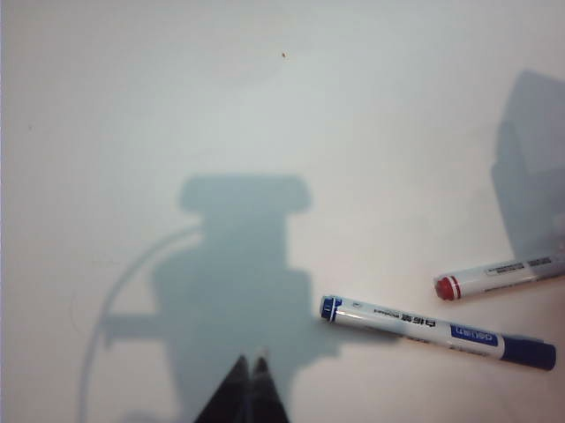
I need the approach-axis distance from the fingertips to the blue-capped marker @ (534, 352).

Approximately 11.0 cm.

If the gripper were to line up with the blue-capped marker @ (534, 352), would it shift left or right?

Right, as far as I can tell.

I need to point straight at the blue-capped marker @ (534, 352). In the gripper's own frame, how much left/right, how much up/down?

It's 15.7 cm to the right and 11.5 cm down in the gripper's frame.

